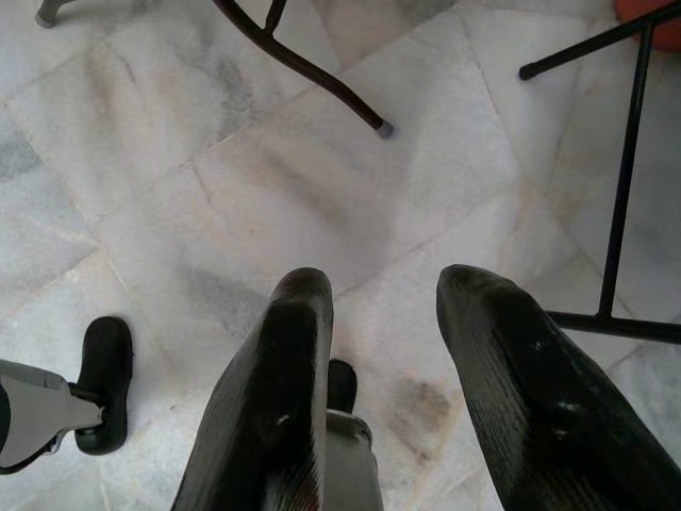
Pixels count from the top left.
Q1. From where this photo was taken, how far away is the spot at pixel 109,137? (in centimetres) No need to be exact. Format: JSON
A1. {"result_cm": 71}

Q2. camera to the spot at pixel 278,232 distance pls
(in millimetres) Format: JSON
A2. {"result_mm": 685}

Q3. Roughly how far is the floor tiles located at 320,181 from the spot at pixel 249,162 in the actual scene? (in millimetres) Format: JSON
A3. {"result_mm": 121}

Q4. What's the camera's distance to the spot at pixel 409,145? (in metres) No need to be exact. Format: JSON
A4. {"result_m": 0.71}

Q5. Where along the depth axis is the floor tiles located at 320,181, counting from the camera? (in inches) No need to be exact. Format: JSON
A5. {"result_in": 27}

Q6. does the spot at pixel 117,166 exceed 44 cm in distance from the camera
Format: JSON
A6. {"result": true}

